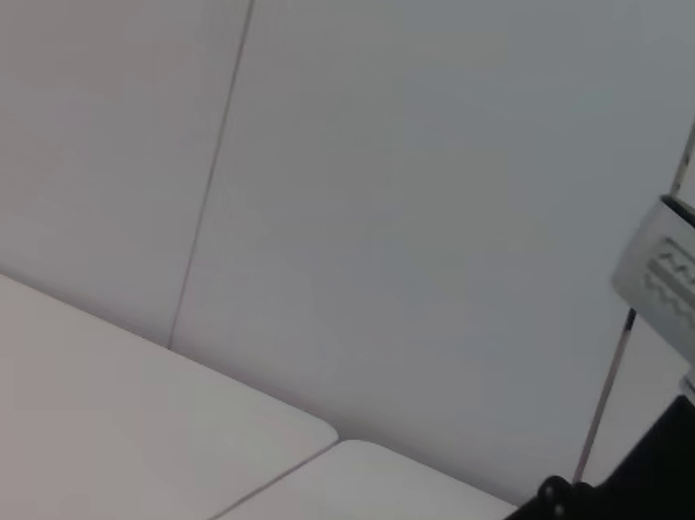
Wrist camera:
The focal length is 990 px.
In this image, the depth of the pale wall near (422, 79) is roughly 80.8 cm.
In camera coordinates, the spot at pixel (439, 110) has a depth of 80.6 cm.
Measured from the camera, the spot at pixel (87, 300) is 96.7 cm away.
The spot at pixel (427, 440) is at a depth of 84.3 cm.
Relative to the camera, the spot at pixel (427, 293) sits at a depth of 82.8 cm.
